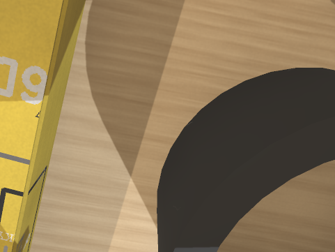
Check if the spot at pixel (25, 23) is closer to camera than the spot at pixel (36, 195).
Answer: Yes
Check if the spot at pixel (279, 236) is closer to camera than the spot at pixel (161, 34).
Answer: No
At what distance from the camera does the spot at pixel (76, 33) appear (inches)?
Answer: 4.1 in
